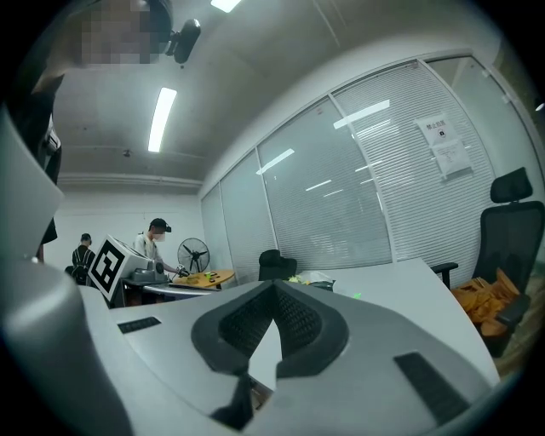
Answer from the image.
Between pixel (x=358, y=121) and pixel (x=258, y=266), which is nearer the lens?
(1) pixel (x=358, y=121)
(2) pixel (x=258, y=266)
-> (1)
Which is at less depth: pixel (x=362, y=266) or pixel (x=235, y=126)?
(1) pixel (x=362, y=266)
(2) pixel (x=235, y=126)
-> (1)
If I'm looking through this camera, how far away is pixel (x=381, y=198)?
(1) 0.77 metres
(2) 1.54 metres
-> (1)
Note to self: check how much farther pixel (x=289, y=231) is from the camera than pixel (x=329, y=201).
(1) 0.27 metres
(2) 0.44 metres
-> (1)
